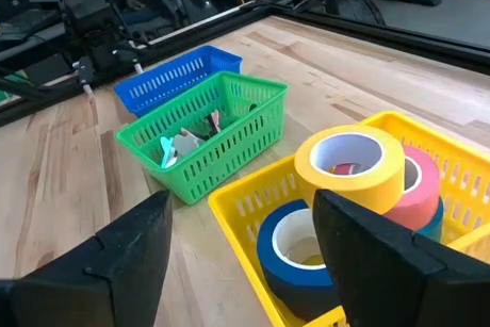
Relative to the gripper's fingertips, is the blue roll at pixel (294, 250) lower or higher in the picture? lower
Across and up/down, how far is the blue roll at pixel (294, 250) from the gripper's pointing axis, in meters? right by 0.037, down by 0.076
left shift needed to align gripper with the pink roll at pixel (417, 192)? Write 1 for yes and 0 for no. 0
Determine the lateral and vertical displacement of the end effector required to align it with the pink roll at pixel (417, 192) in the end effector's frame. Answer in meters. right by 0.105, down by 0.039
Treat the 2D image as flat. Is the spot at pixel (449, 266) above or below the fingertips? below
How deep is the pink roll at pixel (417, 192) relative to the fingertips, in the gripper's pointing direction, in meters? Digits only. 0.079
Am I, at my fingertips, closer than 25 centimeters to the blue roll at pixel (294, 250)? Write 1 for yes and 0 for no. 1
